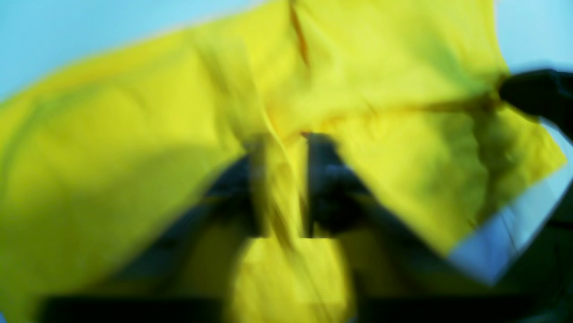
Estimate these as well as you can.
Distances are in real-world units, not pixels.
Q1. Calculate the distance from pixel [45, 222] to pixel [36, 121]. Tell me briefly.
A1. ~5.4 cm

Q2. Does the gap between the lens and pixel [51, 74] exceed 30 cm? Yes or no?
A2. No

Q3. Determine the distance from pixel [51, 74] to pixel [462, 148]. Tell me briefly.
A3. 30.3 cm

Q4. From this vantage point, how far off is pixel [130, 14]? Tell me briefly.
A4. Depth: 14.9 cm.

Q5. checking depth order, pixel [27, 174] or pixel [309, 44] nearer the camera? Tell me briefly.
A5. Pretty sure it's pixel [27, 174].

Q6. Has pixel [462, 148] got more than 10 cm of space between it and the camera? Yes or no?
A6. Yes

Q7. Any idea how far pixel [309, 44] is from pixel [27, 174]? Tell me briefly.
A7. Around 18.2 cm, point to point.

